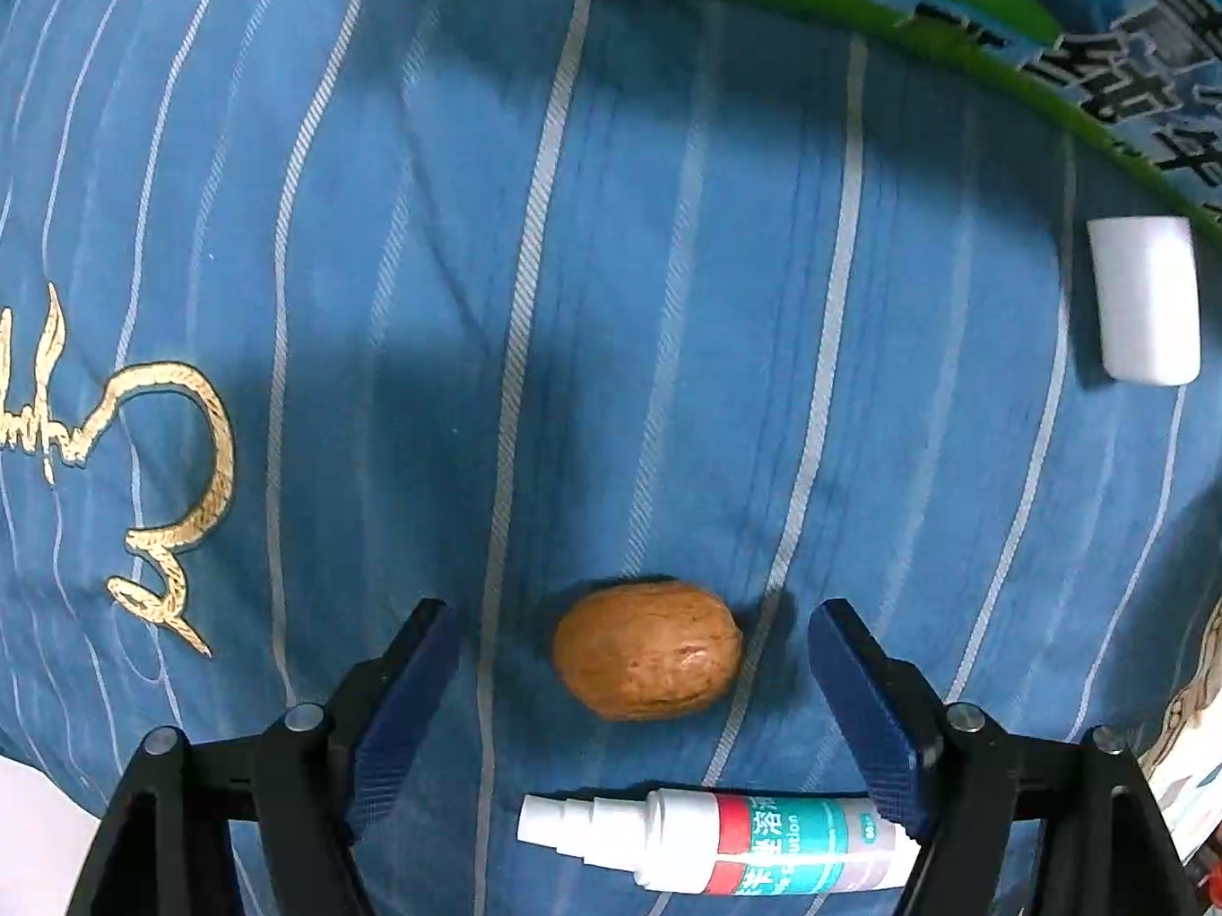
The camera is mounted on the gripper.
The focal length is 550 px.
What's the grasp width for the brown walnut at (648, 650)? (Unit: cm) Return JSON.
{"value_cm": 4.3}

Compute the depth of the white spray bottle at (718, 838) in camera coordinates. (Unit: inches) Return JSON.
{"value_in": 4.7}

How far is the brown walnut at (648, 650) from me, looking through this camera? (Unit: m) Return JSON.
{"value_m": 0.109}

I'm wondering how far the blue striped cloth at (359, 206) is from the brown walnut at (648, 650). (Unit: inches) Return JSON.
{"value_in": 4.6}

